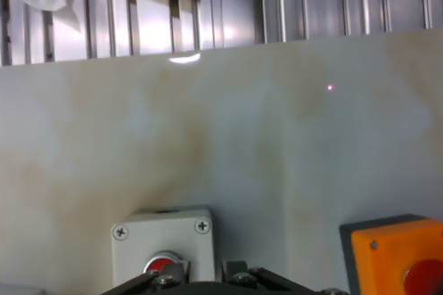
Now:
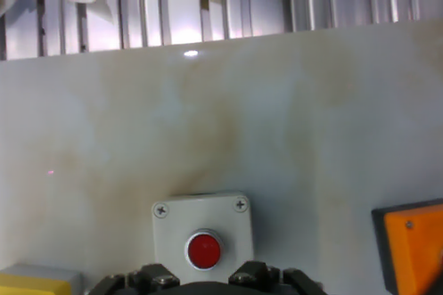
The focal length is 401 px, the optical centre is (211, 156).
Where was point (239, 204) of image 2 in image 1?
[201, 225]
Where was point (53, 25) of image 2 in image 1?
[19, 33]
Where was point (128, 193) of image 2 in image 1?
[95, 207]
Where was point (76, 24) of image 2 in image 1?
[42, 32]
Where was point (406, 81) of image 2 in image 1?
[378, 95]
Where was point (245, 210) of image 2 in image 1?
[207, 231]
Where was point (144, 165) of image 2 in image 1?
[112, 178]
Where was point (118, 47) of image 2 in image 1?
[85, 57]
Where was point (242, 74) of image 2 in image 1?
[212, 86]
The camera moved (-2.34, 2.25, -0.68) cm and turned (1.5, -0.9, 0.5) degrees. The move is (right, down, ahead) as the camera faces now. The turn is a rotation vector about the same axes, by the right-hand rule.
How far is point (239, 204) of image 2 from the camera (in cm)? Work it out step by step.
Match in image 1: (201, 225)
Lens distortion: small
Corrected for the turn = (201, 225) rotated by (-1.5, 0.9, -0.5) degrees = (208, 236)
Disparity in y = 236 − 204 = 32 px
Pixels from centre = 236 − 156 = 80 px
Depth = (focal length × move down − pixels from centre × move ahead) / disparity = (401 × 2.25 − 80 × (-0.68)) / 32 = (902.25 − (-54.4)) / 32 = 956.65 / 32 = 29.9 cm
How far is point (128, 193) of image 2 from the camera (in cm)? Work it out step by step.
Match in image 1: (95, 207)
Lens distortion: small
Corrected for the turn = (95, 207) rotated by (-1.5, 0.9, -0.5) degrees = (102, 218)
Disparity in x = 102 − 128 = -26 px
Pixels from centre = 102 − 211 = -109 px
Depth = (focal length × move right − pixels from centre × move ahead) / disparity = (401 × (-2.34) − (-109) × (-0.68)) / (-26) = (-938.34 − 74.12) / (-26) = -1012.46 / (-26) = 38.9 cm
